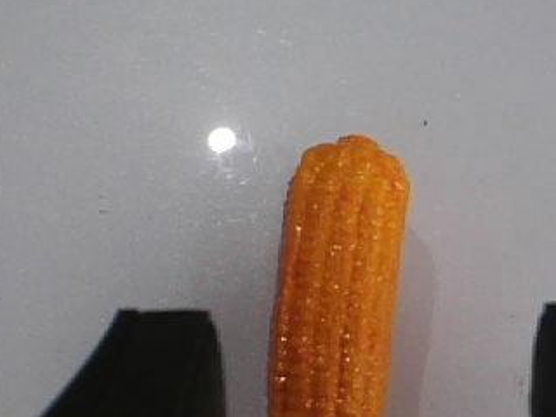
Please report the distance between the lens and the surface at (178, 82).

15.3 in

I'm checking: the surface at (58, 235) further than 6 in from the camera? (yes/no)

yes

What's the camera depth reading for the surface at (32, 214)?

14.5 in

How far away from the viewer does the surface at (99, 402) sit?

3.8 in

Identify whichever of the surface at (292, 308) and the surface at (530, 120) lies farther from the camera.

the surface at (530, 120)

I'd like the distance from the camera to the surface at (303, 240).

11.9 in

